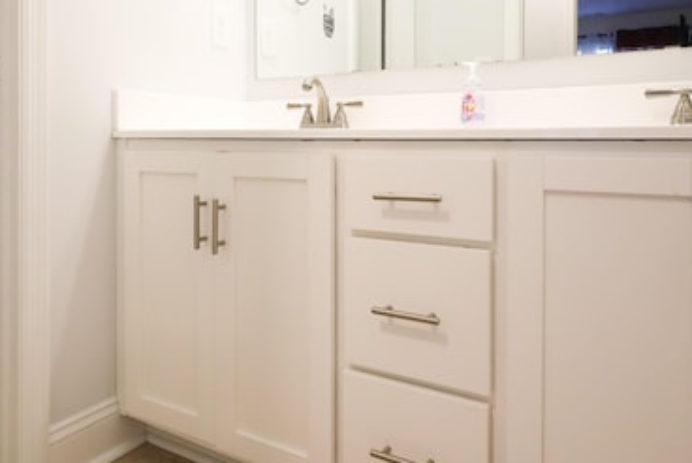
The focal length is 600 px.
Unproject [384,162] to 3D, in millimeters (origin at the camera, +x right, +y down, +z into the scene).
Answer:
(65, -128, 1116)

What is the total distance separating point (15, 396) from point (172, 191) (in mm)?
582

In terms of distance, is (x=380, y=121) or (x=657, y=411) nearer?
(x=657, y=411)

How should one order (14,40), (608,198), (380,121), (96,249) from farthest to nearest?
(380,121)
(96,249)
(14,40)
(608,198)

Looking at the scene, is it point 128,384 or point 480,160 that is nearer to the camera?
point 480,160

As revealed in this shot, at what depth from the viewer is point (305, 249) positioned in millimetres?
1217

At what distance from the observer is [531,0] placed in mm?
1539

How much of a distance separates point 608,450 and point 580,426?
0.05 m

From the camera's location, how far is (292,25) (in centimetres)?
187

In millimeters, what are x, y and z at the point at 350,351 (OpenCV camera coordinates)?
(2, 228, 1186)

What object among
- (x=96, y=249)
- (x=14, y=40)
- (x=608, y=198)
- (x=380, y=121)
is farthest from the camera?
(x=380, y=121)

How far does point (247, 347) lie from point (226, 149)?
44 centimetres

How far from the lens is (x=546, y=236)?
39.8 inches

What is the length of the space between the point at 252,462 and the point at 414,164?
2.40 ft

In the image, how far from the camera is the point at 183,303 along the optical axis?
1.38m

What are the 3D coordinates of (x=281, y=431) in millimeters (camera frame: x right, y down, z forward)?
(-143, 418, 1280)

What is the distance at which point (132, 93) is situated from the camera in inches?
58.1

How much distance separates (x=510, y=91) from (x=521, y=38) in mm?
133

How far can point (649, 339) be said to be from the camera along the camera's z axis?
3.17ft

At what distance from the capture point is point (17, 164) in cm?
121

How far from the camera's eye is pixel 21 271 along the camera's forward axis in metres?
1.24

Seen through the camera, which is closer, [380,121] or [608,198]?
[608,198]

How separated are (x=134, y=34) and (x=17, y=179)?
515mm
